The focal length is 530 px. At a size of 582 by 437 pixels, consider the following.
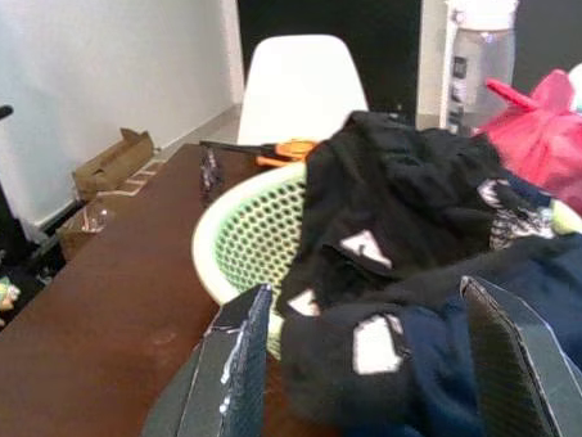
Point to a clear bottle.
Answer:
[479, 32]

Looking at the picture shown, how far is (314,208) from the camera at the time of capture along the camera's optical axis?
1.590 feet

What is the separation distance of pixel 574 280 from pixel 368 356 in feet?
0.44

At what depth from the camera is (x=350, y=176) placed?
0.48m

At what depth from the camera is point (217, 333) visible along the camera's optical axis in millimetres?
91

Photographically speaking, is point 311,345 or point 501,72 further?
point 501,72

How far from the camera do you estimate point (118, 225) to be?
1.919ft

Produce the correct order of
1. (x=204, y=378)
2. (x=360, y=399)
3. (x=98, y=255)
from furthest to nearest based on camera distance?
1. (x=98, y=255)
2. (x=360, y=399)
3. (x=204, y=378)

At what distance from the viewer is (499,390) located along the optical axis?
0.287 feet

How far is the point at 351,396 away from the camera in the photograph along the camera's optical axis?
0.23m

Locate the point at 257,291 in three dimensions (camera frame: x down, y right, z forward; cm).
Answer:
(1.5, -0.7, 10.9)

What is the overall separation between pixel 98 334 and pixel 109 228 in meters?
0.18

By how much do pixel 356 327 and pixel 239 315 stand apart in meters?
0.17

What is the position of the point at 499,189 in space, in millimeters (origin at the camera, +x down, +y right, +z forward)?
(-23, 162, 397)

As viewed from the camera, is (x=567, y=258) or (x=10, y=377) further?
(x=10, y=377)

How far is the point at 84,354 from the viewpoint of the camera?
409 mm

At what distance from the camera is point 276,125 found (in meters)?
1.35
